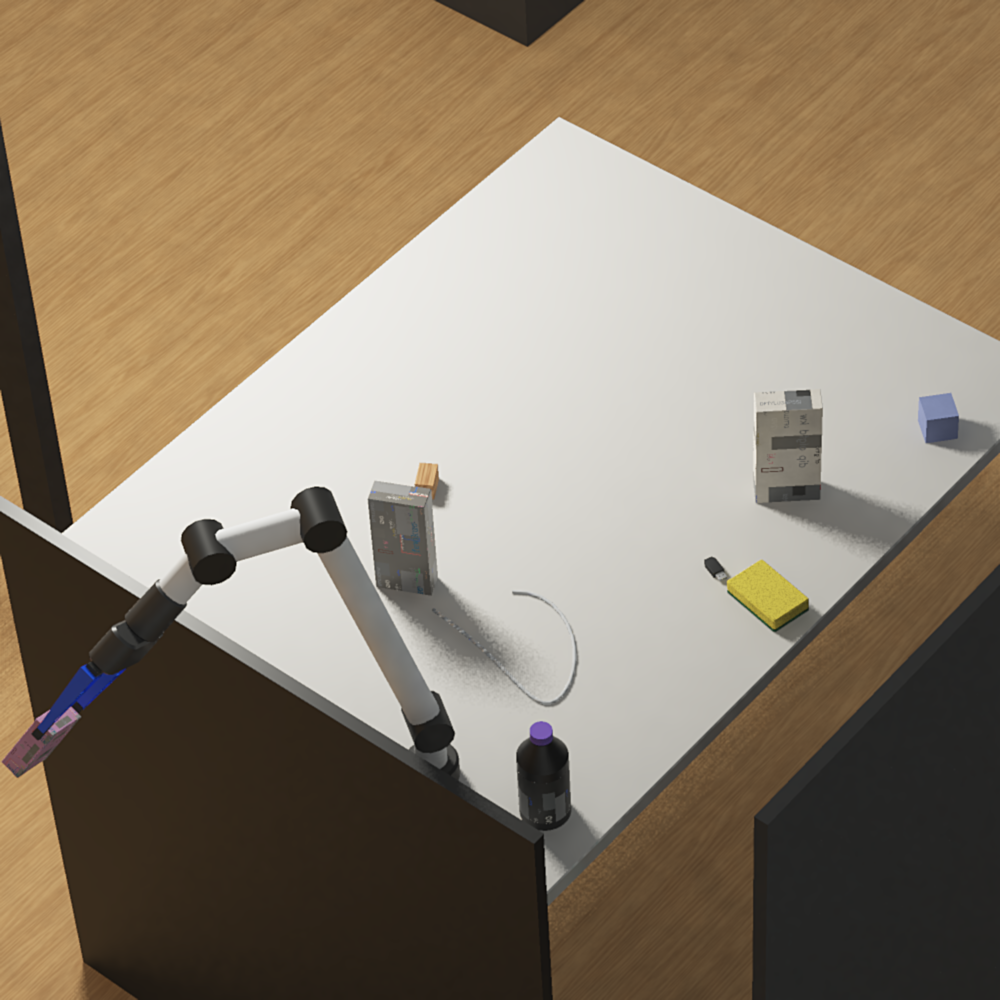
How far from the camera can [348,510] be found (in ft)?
17.66

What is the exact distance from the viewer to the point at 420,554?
204.98 inches

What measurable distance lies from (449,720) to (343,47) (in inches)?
110.67

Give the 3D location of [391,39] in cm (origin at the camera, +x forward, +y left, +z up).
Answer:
(750.0, 21.3, 90.6)

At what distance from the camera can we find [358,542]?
534.0 centimetres

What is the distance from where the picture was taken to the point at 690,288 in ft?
18.58

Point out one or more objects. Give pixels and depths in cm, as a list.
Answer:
- bottle (543, 779): 489.7 cm

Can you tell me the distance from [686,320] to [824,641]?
94.9cm

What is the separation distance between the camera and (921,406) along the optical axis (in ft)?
17.76

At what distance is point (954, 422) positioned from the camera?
5403 millimetres

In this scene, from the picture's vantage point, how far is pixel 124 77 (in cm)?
745.5

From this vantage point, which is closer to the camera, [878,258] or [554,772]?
[554,772]

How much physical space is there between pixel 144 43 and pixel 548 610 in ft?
8.63

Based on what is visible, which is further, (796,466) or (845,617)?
(845,617)

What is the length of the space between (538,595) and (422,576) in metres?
0.16

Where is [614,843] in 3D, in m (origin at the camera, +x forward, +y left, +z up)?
(6.103, -0.183, -0.550)

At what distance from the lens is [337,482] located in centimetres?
542.1

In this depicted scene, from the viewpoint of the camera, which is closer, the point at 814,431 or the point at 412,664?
the point at 412,664
